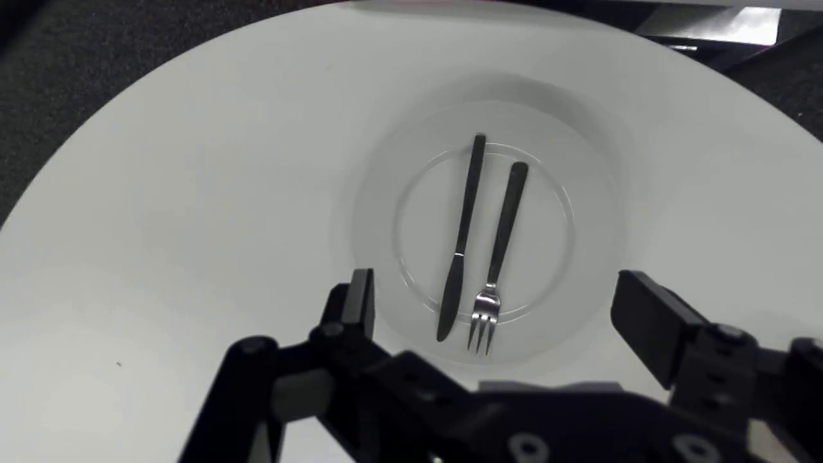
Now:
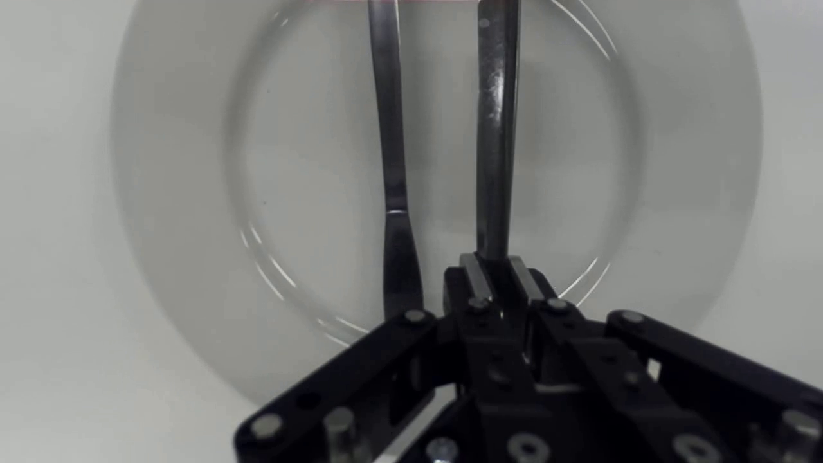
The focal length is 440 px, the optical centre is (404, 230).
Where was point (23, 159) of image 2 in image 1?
[310, 191]
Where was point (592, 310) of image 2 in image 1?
[537, 316]
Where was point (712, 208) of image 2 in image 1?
[598, 286]
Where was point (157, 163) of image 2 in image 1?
[370, 210]
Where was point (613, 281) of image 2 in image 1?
[549, 306]
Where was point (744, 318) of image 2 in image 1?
[608, 339]
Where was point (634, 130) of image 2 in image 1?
[573, 244]
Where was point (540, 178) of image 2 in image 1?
[528, 254]
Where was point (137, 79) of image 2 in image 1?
[372, 177]
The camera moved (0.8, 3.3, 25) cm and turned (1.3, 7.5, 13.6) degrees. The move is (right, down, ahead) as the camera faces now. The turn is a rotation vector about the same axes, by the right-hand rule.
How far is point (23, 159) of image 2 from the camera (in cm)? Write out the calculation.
Same point in image 1: (310, 191)
Lens distortion: small
Corrected for the turn = (310, 191) rotated by (-1.3, -7.5, -13.6) degrees = (243, 231)
Parallax in x = 243 − 23 = 220 px
Pixels from centre = 243 − 404 = -161 px
Depth = (focal length × move right − pixels from centre × move ahead) / parallax = (440 × 0.8 − (-161) × 25) / 220 = (352 − (-4025)) / 220 = 4377 / 220 = 19.9 cm
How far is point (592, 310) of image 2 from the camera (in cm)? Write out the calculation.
Same point in image 1: (537, 316)
Lens distortion: small
Corrected for the turn = (537, 316) rotated by (-1.3, -7.5, -13.6) degrees = (494, 297)
Parallax in x = 494 − 592 = -98 px
Pixels from centre = 494 − 404 = 90 px
Depth = (focal length × move right − pixels from centre × move ahead) / parallax = (440 × 0.8 − 90 × 25) / (-98) = (352 − 2250) / (-98) = -1898 / (-98) = 19.4 cm
